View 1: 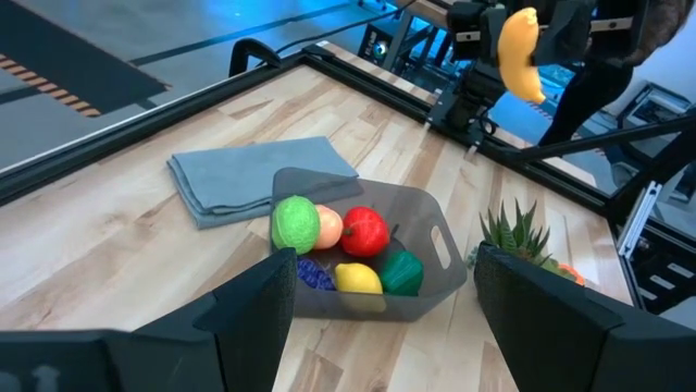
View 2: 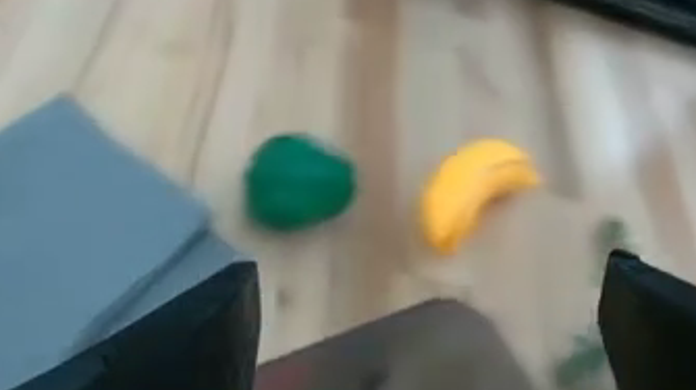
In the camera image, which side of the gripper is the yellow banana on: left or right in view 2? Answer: right
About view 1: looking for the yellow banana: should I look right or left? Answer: right
